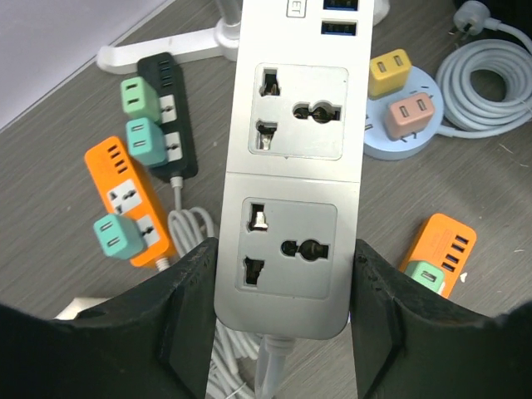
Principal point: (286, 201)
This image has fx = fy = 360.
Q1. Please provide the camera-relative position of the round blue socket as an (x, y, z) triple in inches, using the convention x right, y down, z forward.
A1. 4.2, -2.2, 15.2

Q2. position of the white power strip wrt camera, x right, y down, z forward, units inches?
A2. 0.2, -1.1, 4.9

